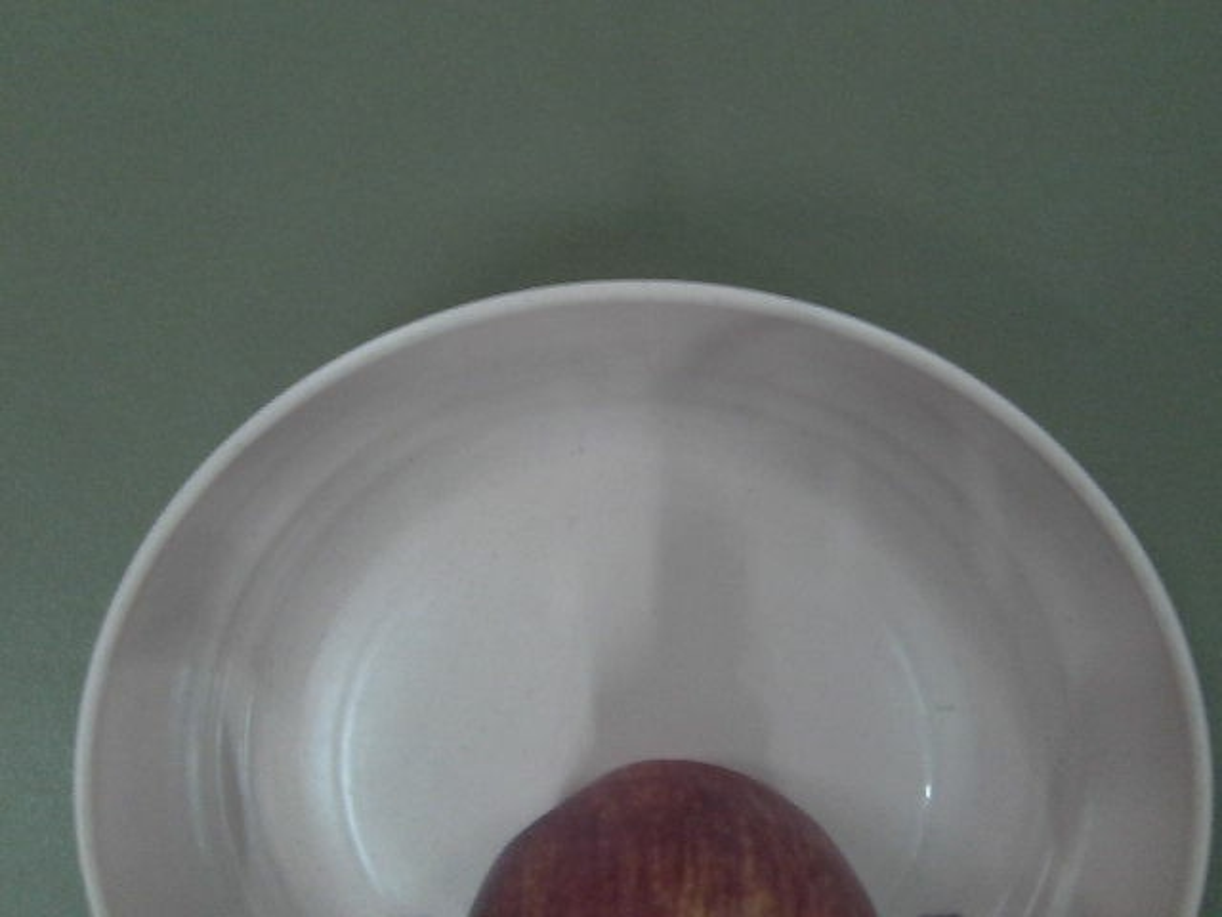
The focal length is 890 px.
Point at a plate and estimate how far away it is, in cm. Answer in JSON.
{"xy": [632, 553], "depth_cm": 16.6}
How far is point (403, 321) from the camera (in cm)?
16.8
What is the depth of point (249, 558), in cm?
16.0
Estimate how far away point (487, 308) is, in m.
0.137
